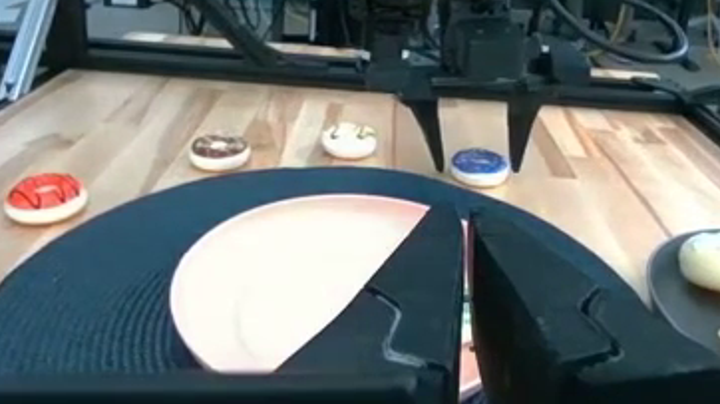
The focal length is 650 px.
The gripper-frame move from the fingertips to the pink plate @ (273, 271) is 98 mm to the left, 162 mm down and 243 mm forward.
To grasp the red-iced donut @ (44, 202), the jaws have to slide left.
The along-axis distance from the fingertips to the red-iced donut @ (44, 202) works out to 290 mm.
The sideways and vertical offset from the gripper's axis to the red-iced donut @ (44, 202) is 260 mm to the left and 139 mm down.
